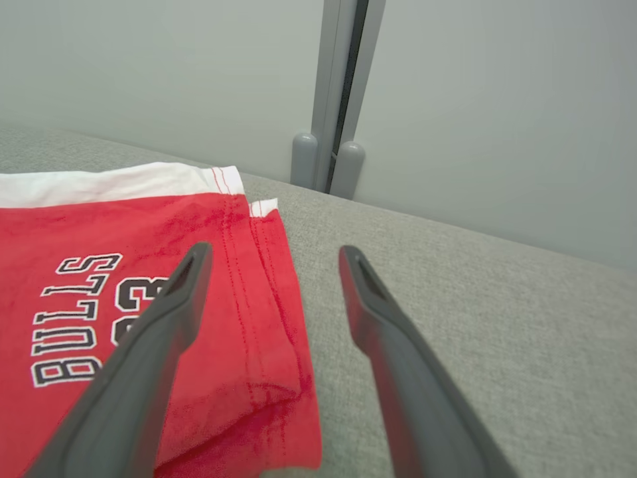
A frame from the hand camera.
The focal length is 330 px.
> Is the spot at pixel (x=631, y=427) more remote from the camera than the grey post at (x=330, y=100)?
No
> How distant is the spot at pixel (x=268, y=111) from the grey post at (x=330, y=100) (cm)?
That's roughly 9.0 cm.
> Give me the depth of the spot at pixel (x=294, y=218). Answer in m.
Depth: 0.218 m.
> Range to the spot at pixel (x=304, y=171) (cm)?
It's about 50.9 cm away.
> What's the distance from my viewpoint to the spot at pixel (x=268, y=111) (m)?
Somewhere near 0.455 m.
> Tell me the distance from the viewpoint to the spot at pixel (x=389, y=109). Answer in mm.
Somewhere near 423 mm.
